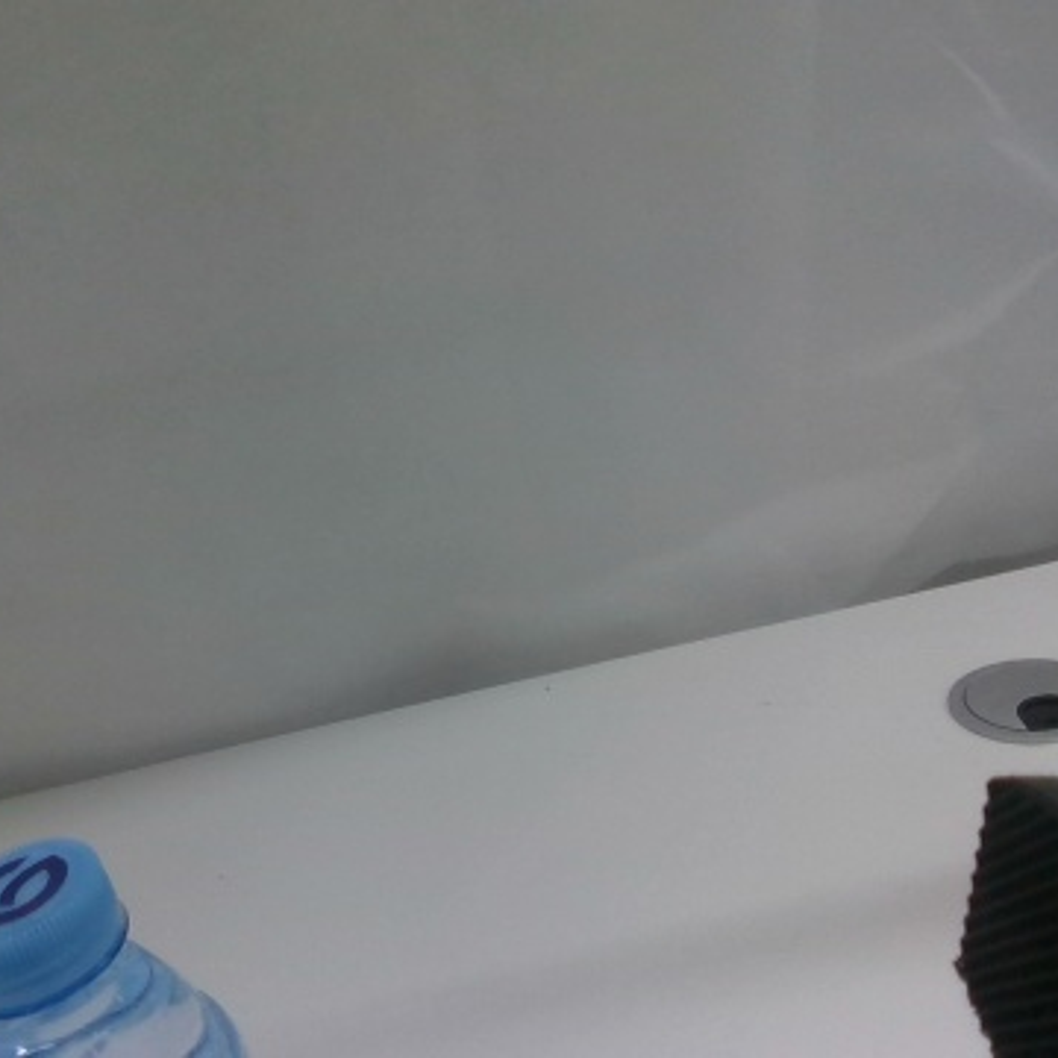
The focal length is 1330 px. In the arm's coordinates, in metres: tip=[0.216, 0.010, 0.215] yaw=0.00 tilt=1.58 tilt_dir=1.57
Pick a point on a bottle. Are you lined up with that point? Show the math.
Bottle: pixel (69, 994)
Going straight down, the gripper lands: below the picture
Offset right in the picture ~ -0.075 m
Offset up in the picture ~ 0.085 m
Picture right, in the arm's axes = (cos(yaw), sin(yaw)) = (cos(0.00), sin(0.00)) = (1.000, 0.000)
Picture up, in the arm's axes = (-sin(yaw), cos(yaw)) = (0.000, 1.000)
Move = offset right * picture right + offset up * picture up = -0.075 * (1.000, 0.000) + 0.085 * (0.000, 1.000) = (-0.075, 0.085) m
Target = tip + move = (0.216, 0.010) + (-0.075, 0.085) = (0.141, 0.095) m
Length of the move = sqrt((-0.075)**2 + 0.085**2) = 0.113 m
Lined up (within 0.02 m)? 0.113 >= 0.02, so no
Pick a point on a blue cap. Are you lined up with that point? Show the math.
Blue cap: pixel (30, 915)
Going straight down, the gripper lands: below the picture
Offset right in the picture ~ -0.078 m
Offset up in the picture ~ 0.089 m
Picture right, in the arm's axes = (cos(yaw), sin(yaw)) = (cos(0.00), sin(0.00)) = (1.000, 0.000)
Picture up, in the arm's axes = (-sin(yaw), cos(yaw)) = (0.000, 1.000)
Move = offset right * picture right + offset up * picture up = -0.078 * (1.000, 0.000) + 0.089 * (0.000, 1.000) = (-0.078, 0.089) m
Target = tip + move = (0.216, 0.010) + (-0.078, 0.089) = (0.138, 0.099) m
Length of the move = sqrt((-0.078)**2 + 0.089**2) = 0.118 m
Lined up (within 0.02 m)? 0.118 >= 0.02, so no
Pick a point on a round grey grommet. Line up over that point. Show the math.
Round grey grommet: pixel (1035, 700)
Going straight down, the gripper lands: below the picture
Offset right in the picture ~ 0.190 m
Offset up in the picture ~ 0.337 m
Picture right, in the arm's axes = (cos(yaw), sin(yaw)) = (cos(0.00), sin(0.00)) = (1.000, 0.000)
Picture up, in the arm's axes = (-sin(yaw), cos(yaw)) = (0.000, 1.000)
Move = offset right * picture right + offset up * picture up = 0.190 * (1.000, 0.000) + 0.337 * (0.000, 1.000) = (0.190, 0.337) m
Target = tip + move = (0.216, 0.010) + (0.190, 0.337) = (0.406, 0.347) m
Length of the move = sqrt(0.190**2 + 0.337**2) = 0.387 m
Already lined up (within 0.02 m)? 0.387 >= 0.02, so no
